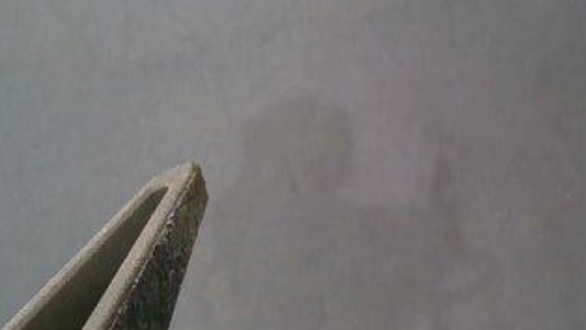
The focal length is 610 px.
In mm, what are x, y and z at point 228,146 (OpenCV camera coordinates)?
(-34, -10, 345)

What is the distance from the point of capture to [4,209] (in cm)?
34.9

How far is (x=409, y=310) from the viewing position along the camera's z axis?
0.300m

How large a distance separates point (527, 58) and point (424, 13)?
6.6cm

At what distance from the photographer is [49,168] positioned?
0.354 meters

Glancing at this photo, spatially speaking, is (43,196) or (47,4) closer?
(43,196)

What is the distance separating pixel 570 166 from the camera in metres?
0.313

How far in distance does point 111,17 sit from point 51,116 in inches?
2.69

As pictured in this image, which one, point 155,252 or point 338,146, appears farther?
point 338,146

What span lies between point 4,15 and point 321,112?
0.655ft

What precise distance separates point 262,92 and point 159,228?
0.252m

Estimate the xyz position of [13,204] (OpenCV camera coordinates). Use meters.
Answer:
(-0.147, 0.022, 0.349)

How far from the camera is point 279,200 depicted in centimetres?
33.0

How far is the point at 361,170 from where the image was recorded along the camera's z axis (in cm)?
32.9

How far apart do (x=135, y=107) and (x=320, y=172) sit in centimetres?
11.2

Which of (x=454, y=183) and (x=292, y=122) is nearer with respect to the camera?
(x=454, y=183)

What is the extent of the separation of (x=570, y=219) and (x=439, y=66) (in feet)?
0.372

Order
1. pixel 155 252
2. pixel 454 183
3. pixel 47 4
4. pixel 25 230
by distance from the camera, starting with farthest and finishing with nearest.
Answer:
1. pixel 47 4
2. pixel 25 230
3. pixel 454 183
4. pixel 155 252

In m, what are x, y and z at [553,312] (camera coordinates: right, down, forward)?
(0.133, 0.075, 0.289)

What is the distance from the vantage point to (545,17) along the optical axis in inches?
13.63

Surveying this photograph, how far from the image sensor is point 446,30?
0.351m

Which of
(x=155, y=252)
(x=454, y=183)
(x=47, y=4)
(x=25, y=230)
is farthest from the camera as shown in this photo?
(x=47, y=4)

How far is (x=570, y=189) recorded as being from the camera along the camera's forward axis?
0.309 m
